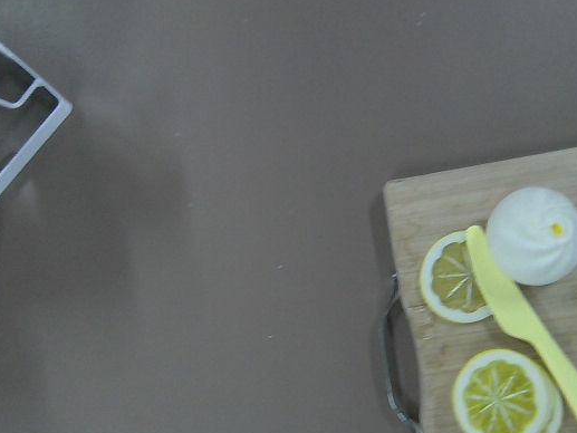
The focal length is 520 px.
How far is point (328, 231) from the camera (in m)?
0.36
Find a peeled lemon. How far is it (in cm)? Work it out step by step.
Location: (535, 227)
Endpoints: (501, 201), (571, 270)
Size in the image = √((571 - 501)² + (270 - 201)²) = 98 px
Physical size ≈ 5.7 cm
Distance = focal length · physical size / size in the image = 520 · 5.7 / 98 = 30.2 cm
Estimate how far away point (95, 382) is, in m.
0.36
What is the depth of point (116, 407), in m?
0.36
